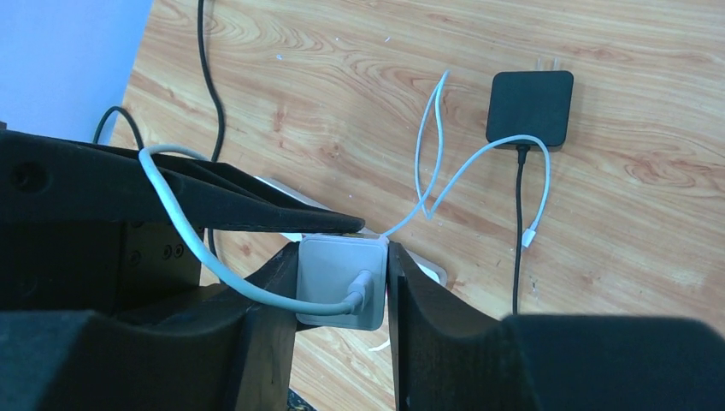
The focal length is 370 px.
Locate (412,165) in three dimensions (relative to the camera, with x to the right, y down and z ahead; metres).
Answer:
(0.055, -0.039, 0.380)

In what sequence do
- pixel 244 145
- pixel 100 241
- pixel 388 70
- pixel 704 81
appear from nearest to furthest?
pixel 100 241, pixel 704 81, pixel 388 70, pixel 244 145

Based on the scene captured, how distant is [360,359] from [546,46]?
35.8 cm

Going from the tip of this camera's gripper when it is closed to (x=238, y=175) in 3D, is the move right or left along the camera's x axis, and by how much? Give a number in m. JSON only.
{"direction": "left", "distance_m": 0.052}

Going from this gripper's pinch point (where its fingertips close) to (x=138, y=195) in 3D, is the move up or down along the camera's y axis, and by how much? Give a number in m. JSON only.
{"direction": "up", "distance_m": 0.022}

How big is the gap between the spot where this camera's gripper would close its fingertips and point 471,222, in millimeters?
232

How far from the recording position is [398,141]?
15.25 inches

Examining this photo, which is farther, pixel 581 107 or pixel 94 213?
pixel 581 107

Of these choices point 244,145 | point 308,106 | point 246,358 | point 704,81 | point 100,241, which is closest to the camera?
point 246,358

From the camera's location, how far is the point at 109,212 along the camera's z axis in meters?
0.104

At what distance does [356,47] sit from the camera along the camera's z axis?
1.363 feet

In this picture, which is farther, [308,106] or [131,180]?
[308,106]

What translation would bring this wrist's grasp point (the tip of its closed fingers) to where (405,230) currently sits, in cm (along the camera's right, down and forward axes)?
(5.4, 0.9, 23.0)

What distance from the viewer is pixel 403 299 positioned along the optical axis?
89 mm

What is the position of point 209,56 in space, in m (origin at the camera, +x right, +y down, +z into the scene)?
(-0.212, -0.207, 0.517)

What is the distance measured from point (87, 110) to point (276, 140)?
15.29 inches

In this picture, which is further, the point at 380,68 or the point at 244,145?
the point at 244,145

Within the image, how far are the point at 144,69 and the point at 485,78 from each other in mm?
523

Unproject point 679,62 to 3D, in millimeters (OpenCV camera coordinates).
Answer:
(253, -111, 288)

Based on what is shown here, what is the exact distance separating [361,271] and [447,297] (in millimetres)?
44

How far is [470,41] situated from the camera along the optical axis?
0.360 m

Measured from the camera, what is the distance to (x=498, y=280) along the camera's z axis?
1.111 feet

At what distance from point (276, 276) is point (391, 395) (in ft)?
0.153

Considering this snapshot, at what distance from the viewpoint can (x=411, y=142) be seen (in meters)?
0.382

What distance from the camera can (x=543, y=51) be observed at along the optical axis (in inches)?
13.03

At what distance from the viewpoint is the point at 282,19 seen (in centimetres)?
46.3

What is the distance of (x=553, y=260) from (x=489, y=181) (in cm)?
8.9
